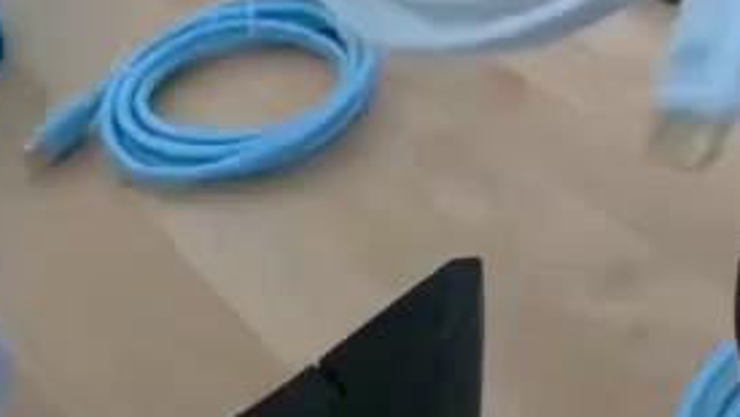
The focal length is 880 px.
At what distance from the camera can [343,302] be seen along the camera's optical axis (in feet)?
1.150

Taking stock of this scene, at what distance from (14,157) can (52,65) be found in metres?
0.083

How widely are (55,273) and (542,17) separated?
283 millimetres

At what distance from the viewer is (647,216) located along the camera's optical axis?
1.179 feet

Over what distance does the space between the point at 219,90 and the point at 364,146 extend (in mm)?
99

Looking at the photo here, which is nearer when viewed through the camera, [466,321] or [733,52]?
[466,321]

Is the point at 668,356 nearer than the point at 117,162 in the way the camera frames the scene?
Yes

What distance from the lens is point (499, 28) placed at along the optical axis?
6.80 inches

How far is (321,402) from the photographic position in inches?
2.72

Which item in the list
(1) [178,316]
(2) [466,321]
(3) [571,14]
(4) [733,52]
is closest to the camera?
(2) [466,321]

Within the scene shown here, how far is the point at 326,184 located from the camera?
0.406 metres

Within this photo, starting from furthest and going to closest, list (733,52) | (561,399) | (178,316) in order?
(178,316) → (561,399) → (733,52)

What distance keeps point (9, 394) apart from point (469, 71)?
25.6 centimetres

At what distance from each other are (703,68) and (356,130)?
0.986 ft

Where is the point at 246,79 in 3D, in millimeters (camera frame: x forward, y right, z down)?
(479, -64, -70)

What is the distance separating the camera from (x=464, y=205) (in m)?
0.382

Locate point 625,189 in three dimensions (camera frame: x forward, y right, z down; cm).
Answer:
(37.3, 11.4, -0.8)

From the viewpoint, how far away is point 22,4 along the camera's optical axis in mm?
580

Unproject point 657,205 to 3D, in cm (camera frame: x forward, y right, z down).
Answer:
(36.2, 12.5, -0.1)

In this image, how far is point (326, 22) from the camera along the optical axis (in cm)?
48.6

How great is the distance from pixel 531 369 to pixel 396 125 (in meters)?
0.161

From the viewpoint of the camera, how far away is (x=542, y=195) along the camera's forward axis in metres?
0.380

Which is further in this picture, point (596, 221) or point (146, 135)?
point (146, 135)
